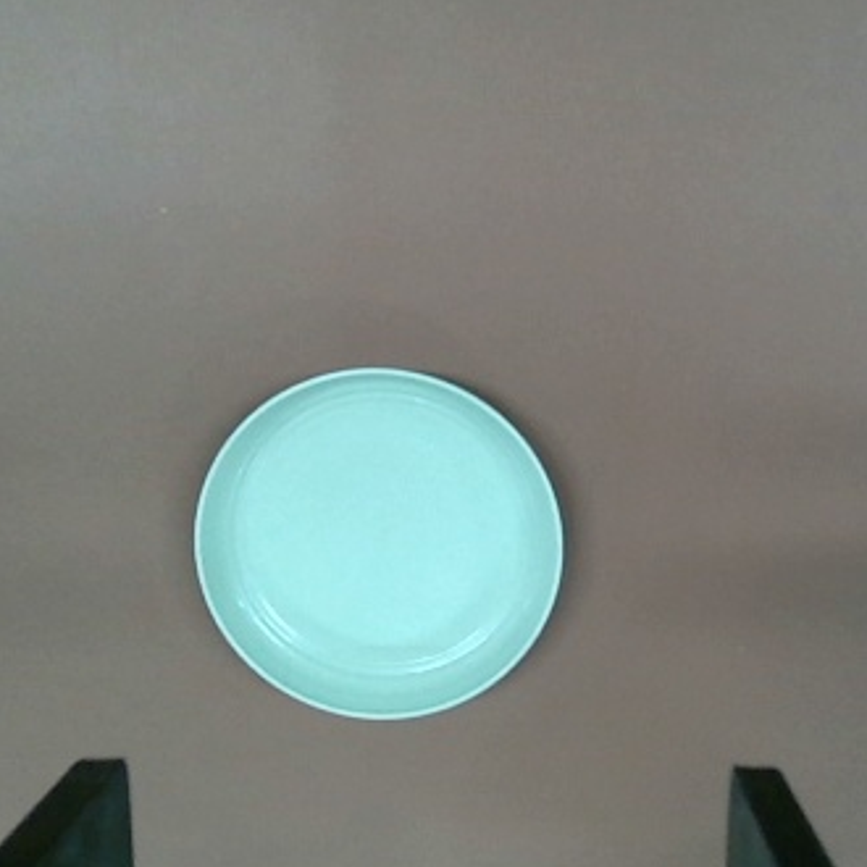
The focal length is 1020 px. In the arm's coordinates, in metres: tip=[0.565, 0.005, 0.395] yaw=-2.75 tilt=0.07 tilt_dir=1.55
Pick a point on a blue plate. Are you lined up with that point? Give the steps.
Blue plate: at (379, 526)
Where the gripper would land: (498, 398)
Offset right in the picture ≈ -0.067 m
Offset up in the picture ≈ -0.071 m
Picture right, in the arm's axes = (cos(yaw), sin(yaw)) = (cos(-2.75), sin(-2.75)) = (-0.924, -0.382)
Picture up, in the arm's axes = (-sin(yaw), cos(yaw)) = (0.382, -0.924)
Move = offset right × picture right + offset up × picture up = -0.067 × (-0.924, -0.382) + (-0.071) × (0.382, -0.924) = (0.035, 0.091) m
Goal = tip + move = (0.565, 0.005) + (0.035, 0.091) = (0.600, 0.096) m
Distance to move = √(0.035² + 0.091²) = 0.097 m
Lined up (within 0.02 m)? 0.097 ≥ 0.02, so no
